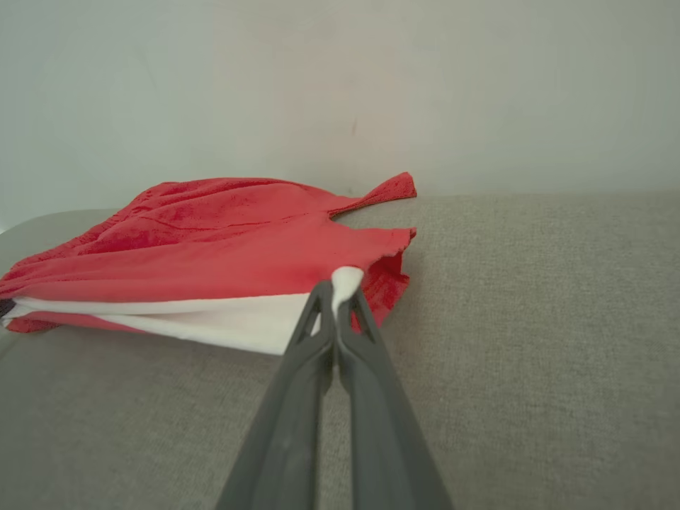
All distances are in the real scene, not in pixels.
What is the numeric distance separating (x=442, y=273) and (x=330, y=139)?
0.317 metres

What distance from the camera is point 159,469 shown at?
164mm

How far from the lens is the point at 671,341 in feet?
0.489

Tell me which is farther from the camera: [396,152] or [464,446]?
[396,152]

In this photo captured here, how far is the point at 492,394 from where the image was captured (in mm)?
150

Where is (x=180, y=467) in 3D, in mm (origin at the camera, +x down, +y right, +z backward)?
(104, -78, -162)

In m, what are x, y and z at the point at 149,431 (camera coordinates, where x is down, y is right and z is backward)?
(0.096, -0.104, -0.181)

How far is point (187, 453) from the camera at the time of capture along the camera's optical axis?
0.545ft

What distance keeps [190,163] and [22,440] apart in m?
0.465

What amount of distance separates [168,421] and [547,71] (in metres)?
0.441

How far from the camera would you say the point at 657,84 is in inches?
12.74

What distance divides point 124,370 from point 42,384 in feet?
0.216

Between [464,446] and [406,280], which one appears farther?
[406,280]

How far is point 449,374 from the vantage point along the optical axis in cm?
16.2

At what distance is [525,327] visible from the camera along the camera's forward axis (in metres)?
0.172

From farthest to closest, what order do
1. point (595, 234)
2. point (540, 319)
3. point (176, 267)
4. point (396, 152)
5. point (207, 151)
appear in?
point (207, 151), point (396, 152), point (176, 267), point (595, 234), point (540, 319)

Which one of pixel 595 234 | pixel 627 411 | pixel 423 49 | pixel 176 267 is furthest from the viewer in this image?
pixel 423 49

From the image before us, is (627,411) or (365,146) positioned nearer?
(627,411)

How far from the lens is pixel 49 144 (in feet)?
2.133

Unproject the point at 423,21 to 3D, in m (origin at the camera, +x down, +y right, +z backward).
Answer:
(-0.234, 0.084, -0.357)

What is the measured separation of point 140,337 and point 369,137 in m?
0.350

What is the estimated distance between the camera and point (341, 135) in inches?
18.32
